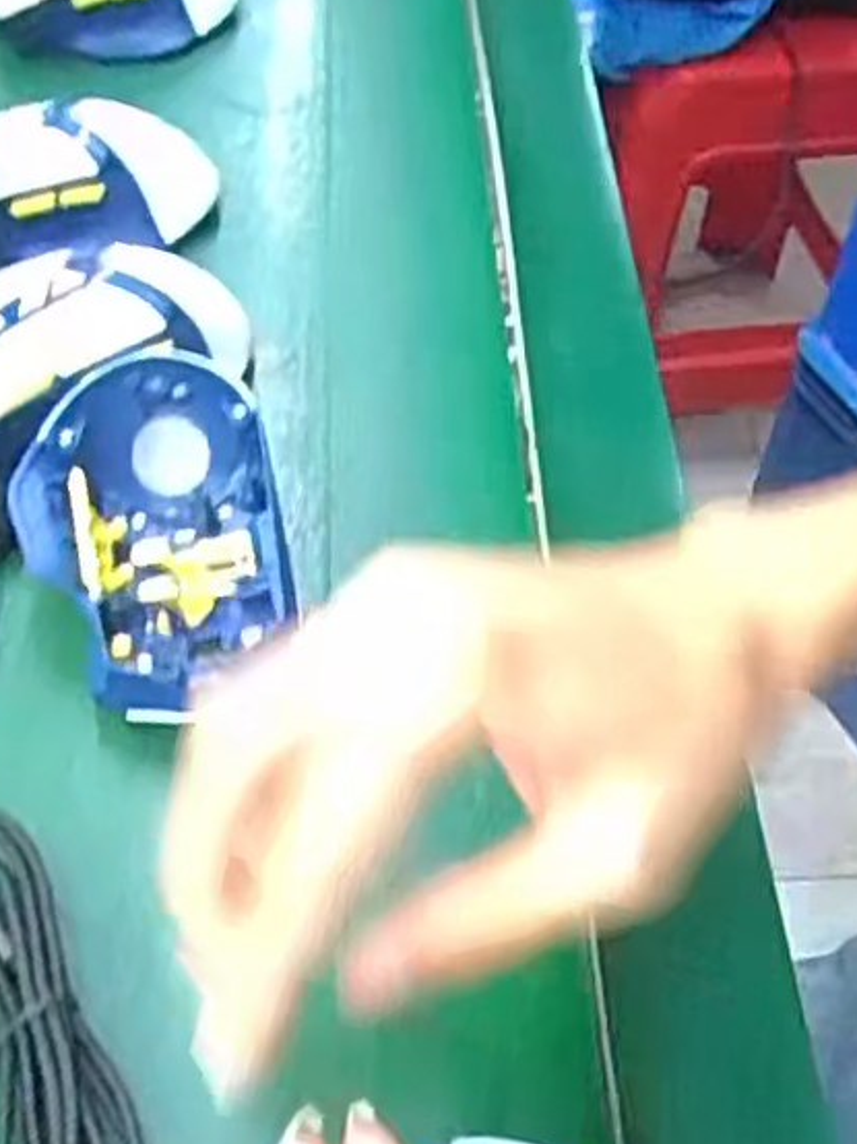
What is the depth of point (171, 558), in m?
0.366
